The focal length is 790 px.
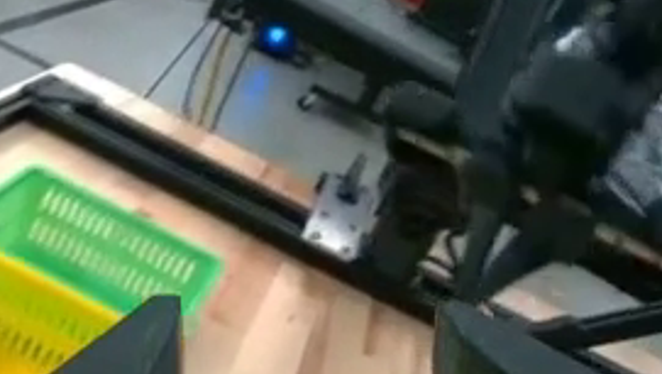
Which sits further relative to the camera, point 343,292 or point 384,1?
point 384,1

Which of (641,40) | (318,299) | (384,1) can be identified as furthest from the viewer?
(384,1)

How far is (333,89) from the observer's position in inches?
154.88

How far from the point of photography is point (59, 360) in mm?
441

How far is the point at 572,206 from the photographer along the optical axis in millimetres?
415

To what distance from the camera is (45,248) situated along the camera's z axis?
0.544 m

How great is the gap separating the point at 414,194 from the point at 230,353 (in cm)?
22.7

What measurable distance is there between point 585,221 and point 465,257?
6.3cm

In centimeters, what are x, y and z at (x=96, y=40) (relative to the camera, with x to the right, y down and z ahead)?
(-104.8, -65.2, 343.7)

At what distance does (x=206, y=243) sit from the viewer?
0.670m

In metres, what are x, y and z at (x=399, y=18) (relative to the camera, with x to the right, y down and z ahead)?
(0.096, -0.247, 1.181)

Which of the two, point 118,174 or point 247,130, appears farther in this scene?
point 247,130

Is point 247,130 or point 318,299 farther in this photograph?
point 247,130

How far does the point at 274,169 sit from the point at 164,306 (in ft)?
2.496

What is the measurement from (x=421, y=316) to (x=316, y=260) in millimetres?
107

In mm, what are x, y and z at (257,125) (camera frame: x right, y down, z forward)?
(-313, -252, 3284)

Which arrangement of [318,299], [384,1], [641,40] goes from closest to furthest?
[641,40] → [318,299] → [384,1]

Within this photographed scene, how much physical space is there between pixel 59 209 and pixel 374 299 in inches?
11.95

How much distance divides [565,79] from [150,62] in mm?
3263

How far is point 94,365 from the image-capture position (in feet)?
0.263

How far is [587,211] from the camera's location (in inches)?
16.34

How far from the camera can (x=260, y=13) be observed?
1096mm

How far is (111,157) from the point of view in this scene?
2.336 ft
